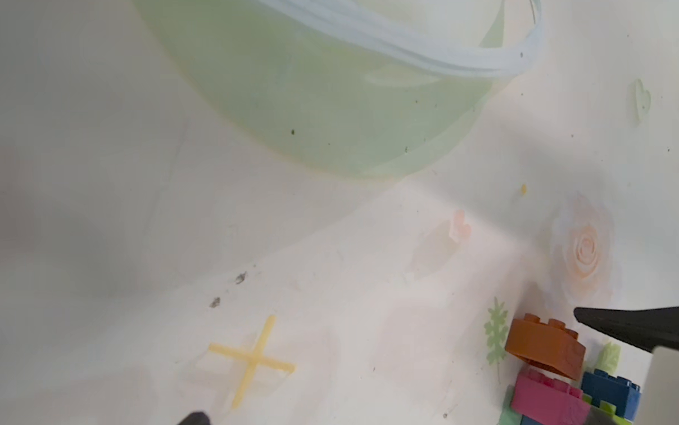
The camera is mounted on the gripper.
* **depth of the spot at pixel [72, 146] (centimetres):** 12.5
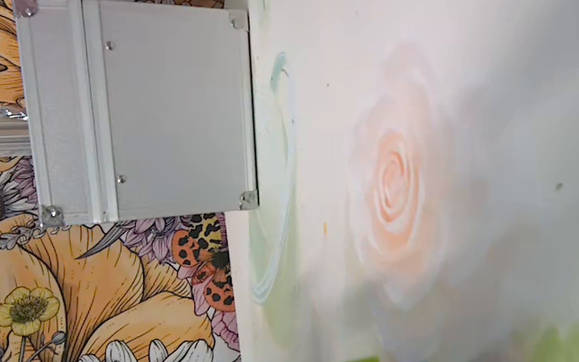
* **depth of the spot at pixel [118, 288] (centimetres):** 74.5
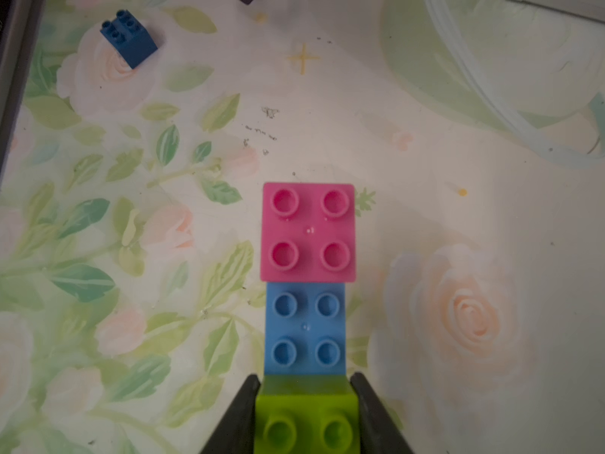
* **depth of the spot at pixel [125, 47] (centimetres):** 24.9
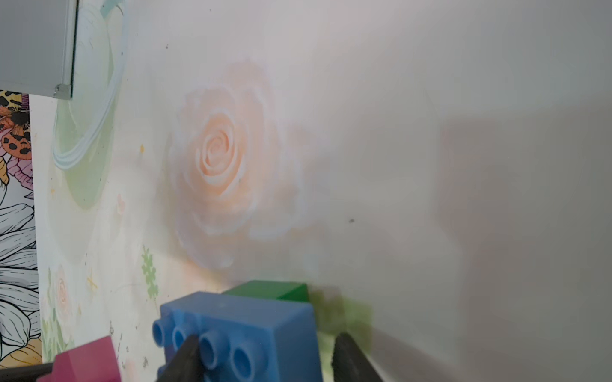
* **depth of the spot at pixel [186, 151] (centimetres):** 16.9
